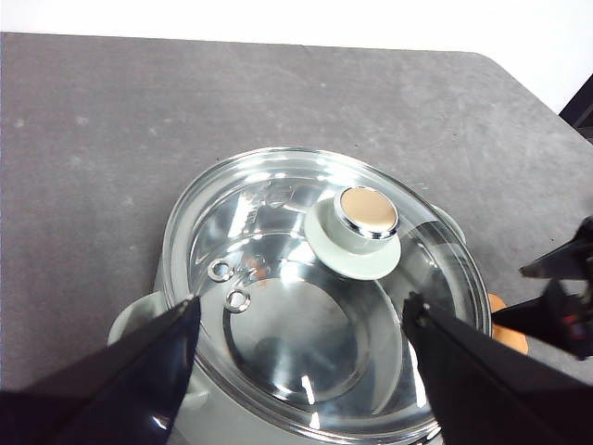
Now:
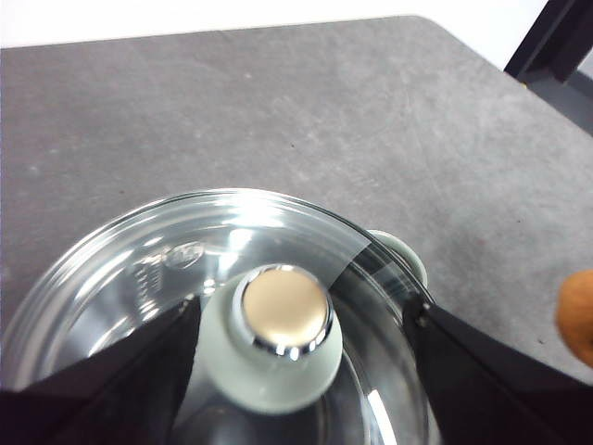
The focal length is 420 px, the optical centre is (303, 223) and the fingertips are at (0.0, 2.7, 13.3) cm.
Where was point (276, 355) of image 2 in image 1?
[358, 235]
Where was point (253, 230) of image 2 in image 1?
[334, 186]
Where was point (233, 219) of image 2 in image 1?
[321, 175]
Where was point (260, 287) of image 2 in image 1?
[352, 195]
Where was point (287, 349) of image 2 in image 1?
[366, 232]
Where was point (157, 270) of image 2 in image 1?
[257, 206]
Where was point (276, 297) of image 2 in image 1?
[362, 203]
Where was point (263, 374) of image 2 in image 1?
[344, 253]
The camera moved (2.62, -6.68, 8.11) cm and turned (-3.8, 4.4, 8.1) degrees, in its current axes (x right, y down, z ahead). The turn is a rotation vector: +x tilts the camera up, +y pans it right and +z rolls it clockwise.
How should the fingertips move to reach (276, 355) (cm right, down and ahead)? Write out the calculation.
In image 1: (358, 235)
Lens distortion: small
With the camera's turn undone = (358, 235) rotated by (3.8, -4.4, -8.1) degrees = (325, 202)
Parallax in y = 202 - 355 = -153 px
Pixels from centre = 202 - 223 = -21 px
Depth = (focal length × move down - pixels from centre × move ahead) / parallax = (420 × (-6.68) - (-21) × 8.11) / (-153) = (-2805.6 - (-170.31)) / (-153) = -2635.29 / (-153) = 17.2 cm
Right of the camera = (x - centre x) × depth / focal length = (276 - 303) × 17.2 / 420 = -1.1 cm
Down from the camera = (y - centre y) × depth / focal length = (355 - 223) × 17.2 / 420 = 5.4 cm
Offset = (right, down, depth) - fingertips = (-1.1, 5.4, 17.2) - (0.0, 2.7, 13.3) = (-1.1, 2.7, 3.9) cm
If I closed now, would that point be between the fingertips? no
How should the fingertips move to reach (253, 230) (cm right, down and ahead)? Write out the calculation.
In image 1: (334, 186)
Lens distortion: small
With the camera's turn undone = (334, 186) rotated by (3.8, -4.4, -8.1) degrees = (294, 156)
Parallax in y = 156 - 230 = -74 px
Pixels from centre = 156 - 223 = -67 px
Depth = (focal length × move down - pixels from centre × move ahead) / parallax = (420 × (-6.68) - (-67) × 8.11) / (-74) = (-2805.6 - (-543.37)) / (-74) = -2262.23 / (-74) = 30.6 cm
Right of the camera = (x - centre x) × depth / focal length = (253 - 303) × 30.6 / 420 = -3.6 cm
Down from the camera = (y - centre y) × depth / focal length = (230 - 223) × 30.6 / 420 = 0.5 cm
Offset = (right, down, depth) - fingertips = (-3.6, 0.5, 30.6) - (0.0, 2.7, 13.3) = (-3.6, -2.2, 17.3) cm
If I closed now, would that point be between the fingertips? no
